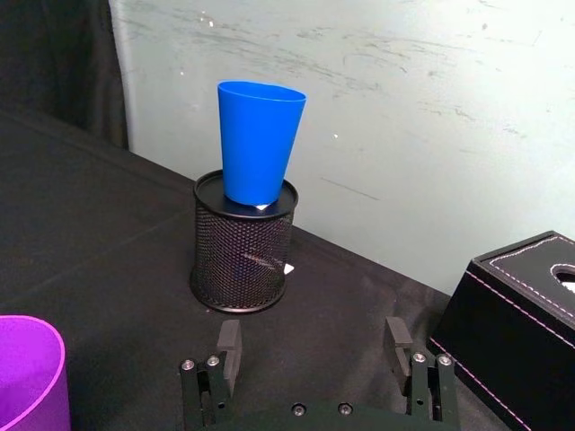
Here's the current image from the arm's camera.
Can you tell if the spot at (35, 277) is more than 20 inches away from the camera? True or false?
False
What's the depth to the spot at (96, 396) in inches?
8.7 inches
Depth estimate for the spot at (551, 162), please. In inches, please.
19.0 inches
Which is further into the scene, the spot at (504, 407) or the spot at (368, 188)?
The spot at (368, 188)
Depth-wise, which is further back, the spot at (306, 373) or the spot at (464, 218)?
The spot at (464, 218)
